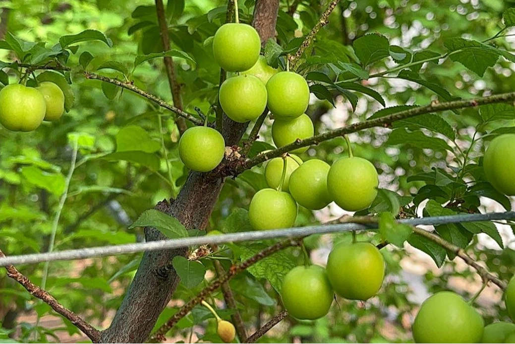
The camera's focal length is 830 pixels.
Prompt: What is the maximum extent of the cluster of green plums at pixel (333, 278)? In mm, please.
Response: 65 mm end to end.

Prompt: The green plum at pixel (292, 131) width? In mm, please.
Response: About 30 mm.

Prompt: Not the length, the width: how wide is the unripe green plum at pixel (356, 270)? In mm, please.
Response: Somewhere near 34 mm.

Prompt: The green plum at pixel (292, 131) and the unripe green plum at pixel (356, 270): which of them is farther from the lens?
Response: The green plum is deeper.

